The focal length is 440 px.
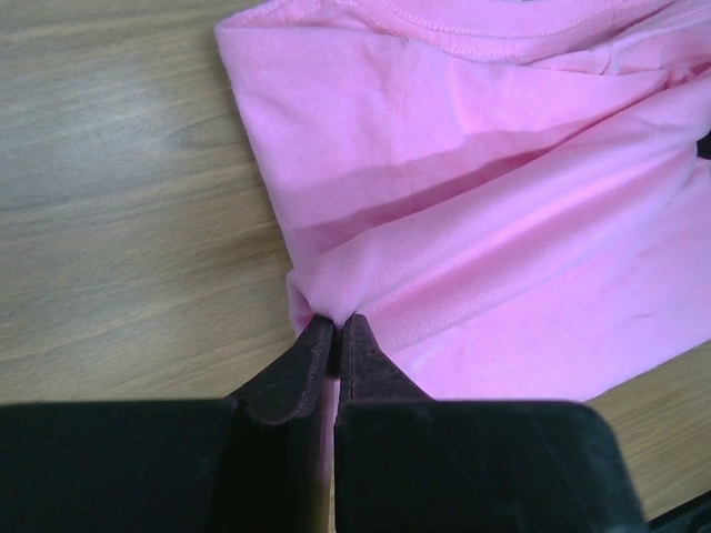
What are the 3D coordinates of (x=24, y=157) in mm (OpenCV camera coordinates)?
(-122, -42, 157)

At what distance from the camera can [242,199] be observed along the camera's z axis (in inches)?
7.28

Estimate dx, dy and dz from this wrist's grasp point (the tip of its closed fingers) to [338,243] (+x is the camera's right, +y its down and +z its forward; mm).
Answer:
(-3, -29, 41)

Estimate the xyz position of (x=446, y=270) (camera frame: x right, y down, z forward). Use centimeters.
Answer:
(3.6, -0.1, 18.1)

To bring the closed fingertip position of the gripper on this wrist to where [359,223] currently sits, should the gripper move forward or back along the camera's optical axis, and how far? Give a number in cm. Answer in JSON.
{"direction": "forward", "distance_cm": 4.3}

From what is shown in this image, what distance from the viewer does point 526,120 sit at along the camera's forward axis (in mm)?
204

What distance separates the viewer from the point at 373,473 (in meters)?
0.03

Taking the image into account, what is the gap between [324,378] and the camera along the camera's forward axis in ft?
0.30

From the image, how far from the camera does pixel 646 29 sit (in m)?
0.21

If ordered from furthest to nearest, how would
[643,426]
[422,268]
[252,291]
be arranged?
[643,426]
[252,291]
[422,268]

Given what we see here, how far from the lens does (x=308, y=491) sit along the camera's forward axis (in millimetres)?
64

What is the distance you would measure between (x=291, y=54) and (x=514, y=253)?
123 mm

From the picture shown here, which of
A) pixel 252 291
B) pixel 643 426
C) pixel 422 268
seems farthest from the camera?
pixel 643 426

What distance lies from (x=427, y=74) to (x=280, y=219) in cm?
8.7

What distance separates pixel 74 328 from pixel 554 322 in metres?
0.23

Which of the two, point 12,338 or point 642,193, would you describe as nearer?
point 12,338

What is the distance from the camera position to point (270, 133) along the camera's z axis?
0.17 metres

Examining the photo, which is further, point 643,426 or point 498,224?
point 643,426

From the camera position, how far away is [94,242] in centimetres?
17.3

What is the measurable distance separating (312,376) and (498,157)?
157mm

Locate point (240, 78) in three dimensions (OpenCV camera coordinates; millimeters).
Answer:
(-44, -73, 162)

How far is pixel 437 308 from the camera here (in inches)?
7.16

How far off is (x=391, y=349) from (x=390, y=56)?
0.389 feet

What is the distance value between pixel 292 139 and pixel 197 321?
0.301 feet

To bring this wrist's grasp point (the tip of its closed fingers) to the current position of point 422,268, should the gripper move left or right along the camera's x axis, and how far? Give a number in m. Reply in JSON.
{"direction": "right", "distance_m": 0.031}

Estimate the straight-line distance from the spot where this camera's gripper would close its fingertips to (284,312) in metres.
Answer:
0.07
